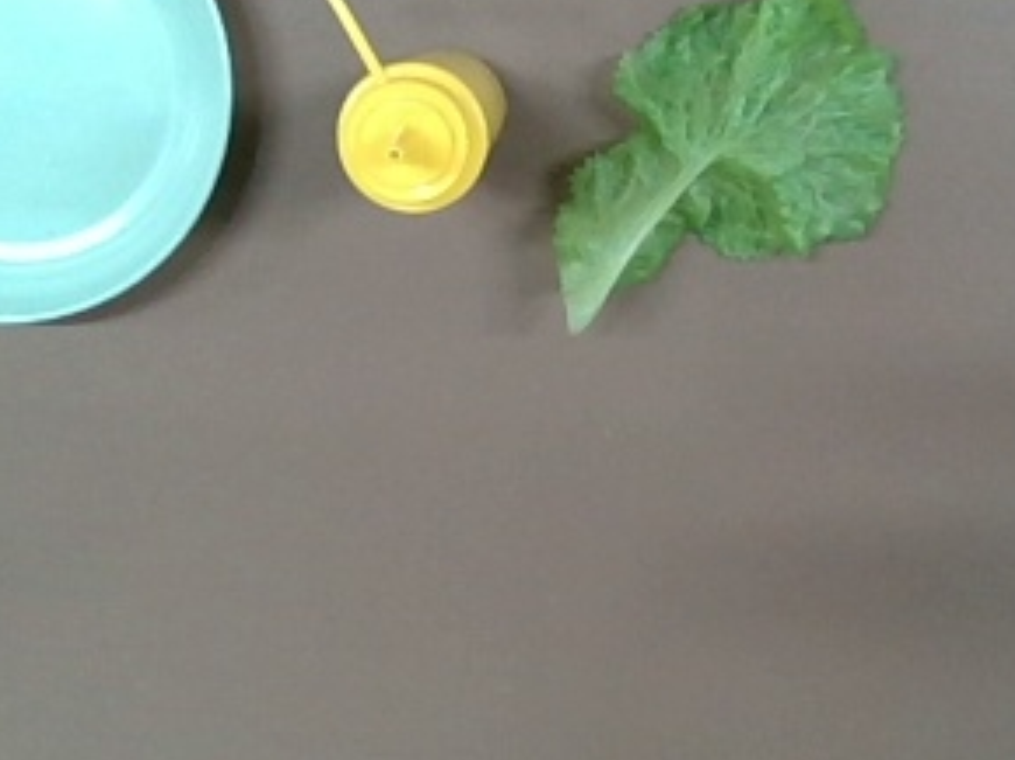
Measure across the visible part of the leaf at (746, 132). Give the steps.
Actual size ≈ 14.1 cm
Edges: (573, 190), (895, 83)
Apparent size = √((895 − 573)² + (190 − 83)²) = 339 px
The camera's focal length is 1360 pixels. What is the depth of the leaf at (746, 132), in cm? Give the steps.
Depth = focal length × actual size ÷ apparent size = 1360 × 14.1 ÷ 339 = 56.6 cm
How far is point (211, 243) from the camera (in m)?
0.575
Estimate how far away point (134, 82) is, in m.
0.554
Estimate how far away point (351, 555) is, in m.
0.610
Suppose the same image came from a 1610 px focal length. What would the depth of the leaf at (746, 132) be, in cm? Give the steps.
Depth = focal length × actual size ÷ apparent size = 1610 × 14.1 ÷ 339 = 67.0 cm
